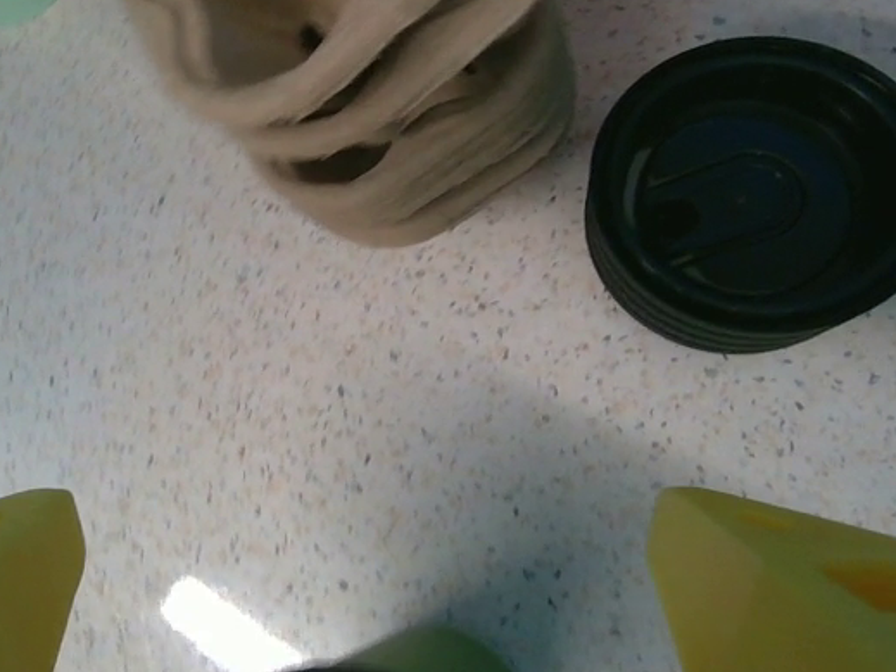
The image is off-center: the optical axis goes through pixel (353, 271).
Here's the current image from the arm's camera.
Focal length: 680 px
(1) Using camera axes x right, y up, z backward, what displacement in cm would take the gripper's fingertips to the black lid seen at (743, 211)?
Solution: (11.7, 5.3, -11.1)
(2) Estimate the camera-relative 3D coordinates of the brown cup carrier. Units: cm. Axes: x right, y up, z backward.
Solution: (0.1, 4.9, -12.8)
